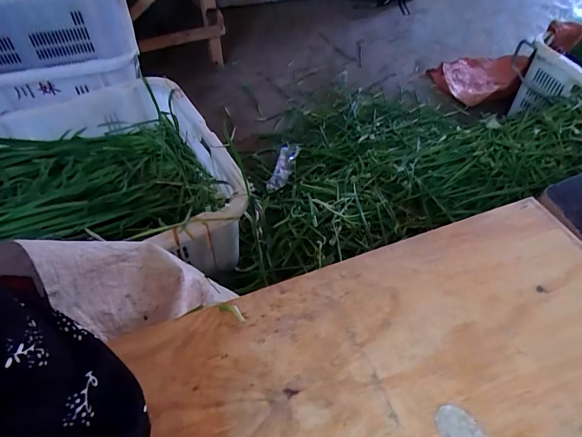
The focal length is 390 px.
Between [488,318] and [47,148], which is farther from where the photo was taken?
[47,148]

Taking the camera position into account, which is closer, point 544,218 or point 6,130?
point 544,218

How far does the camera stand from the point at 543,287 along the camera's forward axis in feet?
1.341

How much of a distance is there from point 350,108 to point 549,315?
47.38 inches

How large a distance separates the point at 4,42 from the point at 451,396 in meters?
1.472

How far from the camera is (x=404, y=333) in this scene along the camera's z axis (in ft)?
1.216

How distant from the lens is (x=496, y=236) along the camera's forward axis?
0.449 metres

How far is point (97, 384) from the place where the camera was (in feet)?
0.711

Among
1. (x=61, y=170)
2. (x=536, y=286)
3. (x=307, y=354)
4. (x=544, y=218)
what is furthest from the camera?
(x=61, y=170)

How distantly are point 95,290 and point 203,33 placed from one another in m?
1.143

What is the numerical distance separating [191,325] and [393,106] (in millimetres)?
1330

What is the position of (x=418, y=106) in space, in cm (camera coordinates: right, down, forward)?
(49.7, -43.8, 151.2)

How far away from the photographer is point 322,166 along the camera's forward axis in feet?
3.779

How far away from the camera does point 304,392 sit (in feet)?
1.093

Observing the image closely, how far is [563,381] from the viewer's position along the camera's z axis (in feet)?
1.135

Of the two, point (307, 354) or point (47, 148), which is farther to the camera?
point (47, 148)

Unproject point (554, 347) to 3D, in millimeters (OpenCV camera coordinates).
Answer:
(249, 122, 367)

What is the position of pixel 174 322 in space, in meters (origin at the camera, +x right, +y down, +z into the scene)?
(-0.111, 0.098, 0.369)

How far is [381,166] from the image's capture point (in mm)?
1056

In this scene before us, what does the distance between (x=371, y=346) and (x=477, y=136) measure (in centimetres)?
85.9

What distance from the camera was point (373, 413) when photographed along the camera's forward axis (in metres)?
0.324

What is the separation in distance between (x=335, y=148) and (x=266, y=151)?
0.222m

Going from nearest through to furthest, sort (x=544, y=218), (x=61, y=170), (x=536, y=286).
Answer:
(x=536, y=286) → (x=544, y=218) → (x=61, y=170)
